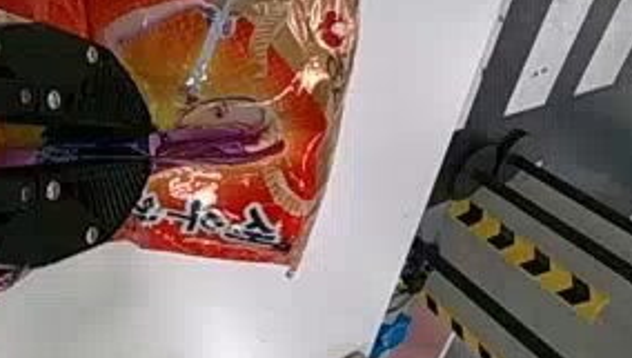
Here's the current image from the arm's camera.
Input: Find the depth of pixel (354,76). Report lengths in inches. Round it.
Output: It's 15 in away.
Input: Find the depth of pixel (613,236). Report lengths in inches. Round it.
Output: It's 100 in away.
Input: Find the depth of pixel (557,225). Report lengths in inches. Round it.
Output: It's 84 in away.
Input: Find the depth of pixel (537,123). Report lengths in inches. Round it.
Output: It's 106 in away.
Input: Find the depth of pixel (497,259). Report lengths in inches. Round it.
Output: It's 94 in away.
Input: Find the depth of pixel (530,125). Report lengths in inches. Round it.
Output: It's 104 in away.
